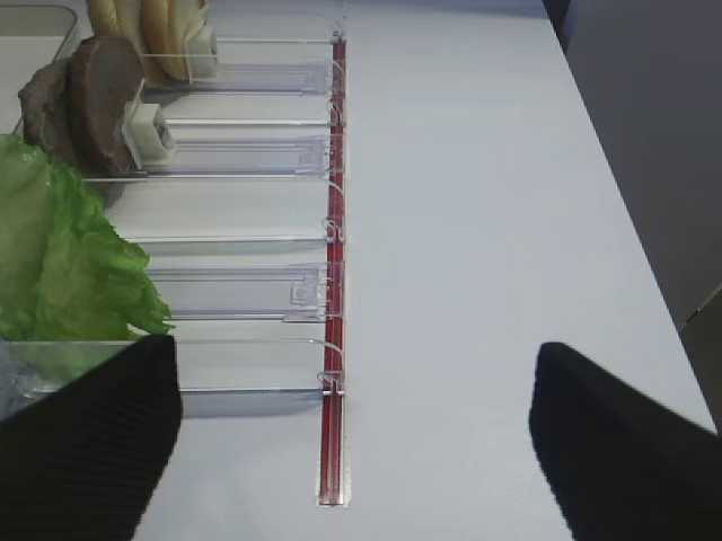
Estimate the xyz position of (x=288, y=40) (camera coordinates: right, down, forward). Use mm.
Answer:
(-70, -198, 511)

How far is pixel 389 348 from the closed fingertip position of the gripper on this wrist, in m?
0.199

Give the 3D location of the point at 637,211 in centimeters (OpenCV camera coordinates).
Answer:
(39.4, -6.1, 80.0)

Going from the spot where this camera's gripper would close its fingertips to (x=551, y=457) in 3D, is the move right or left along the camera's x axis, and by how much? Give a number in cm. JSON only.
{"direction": "right", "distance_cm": 3.8}

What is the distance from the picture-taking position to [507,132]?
0.433 m

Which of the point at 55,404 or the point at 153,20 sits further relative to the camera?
the point at 153,20

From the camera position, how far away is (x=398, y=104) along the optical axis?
0.451 meters

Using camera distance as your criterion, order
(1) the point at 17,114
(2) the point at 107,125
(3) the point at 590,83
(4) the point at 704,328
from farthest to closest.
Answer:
(4) the point at 704,328
(3) the point at 590,83
(1) the point at 17,114
(2) the point at 107,125

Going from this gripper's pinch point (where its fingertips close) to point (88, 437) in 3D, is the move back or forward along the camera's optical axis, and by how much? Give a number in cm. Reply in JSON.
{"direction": "back", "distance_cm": 3.9}

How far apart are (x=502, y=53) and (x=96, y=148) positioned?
35.0 centimetres

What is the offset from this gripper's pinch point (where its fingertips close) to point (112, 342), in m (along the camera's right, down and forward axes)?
(-0.119, 0.017, 0.140)

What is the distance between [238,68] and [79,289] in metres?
0.285

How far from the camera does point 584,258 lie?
0.359 meters

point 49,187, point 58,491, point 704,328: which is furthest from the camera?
point 704,328

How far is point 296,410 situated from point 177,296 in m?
0.106

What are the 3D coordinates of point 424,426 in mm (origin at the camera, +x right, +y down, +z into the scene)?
(32, 92, 294)

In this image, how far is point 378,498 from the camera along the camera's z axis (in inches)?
10.63

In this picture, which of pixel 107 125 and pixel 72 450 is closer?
pixel 72 450

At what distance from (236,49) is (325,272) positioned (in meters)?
0.267

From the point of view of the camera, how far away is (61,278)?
0.862 ft

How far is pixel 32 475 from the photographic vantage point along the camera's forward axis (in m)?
0.069

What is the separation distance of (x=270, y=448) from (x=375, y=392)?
62 mm

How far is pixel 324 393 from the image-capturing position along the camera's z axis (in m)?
0.301

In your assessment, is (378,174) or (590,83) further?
(590,83)

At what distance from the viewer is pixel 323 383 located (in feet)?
0.993

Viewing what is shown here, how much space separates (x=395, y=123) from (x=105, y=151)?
0.692ft

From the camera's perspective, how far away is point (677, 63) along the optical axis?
24.05 inches
